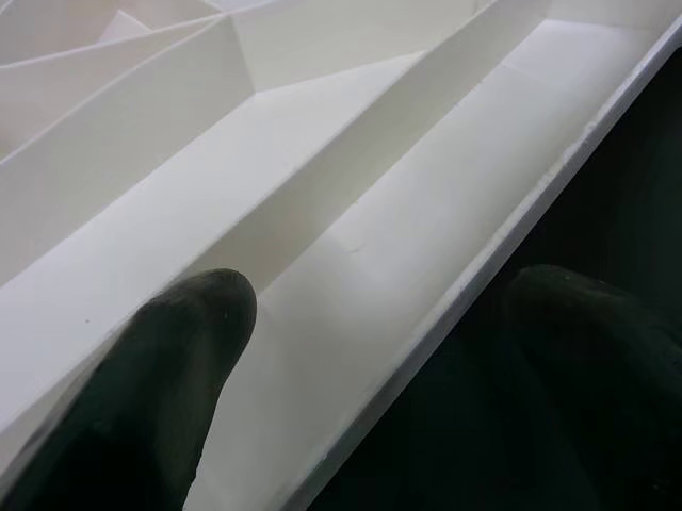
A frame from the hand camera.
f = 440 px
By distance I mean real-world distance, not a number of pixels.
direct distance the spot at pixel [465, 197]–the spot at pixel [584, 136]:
4.4 centimeters
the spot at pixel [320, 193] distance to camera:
14.6 centimeters
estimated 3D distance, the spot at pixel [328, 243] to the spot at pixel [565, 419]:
9.1 centimeters
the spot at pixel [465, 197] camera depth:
15.3 centimeters
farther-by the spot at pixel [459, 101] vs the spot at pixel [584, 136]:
6.3 centimeters
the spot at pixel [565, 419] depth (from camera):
8.5 centimeters
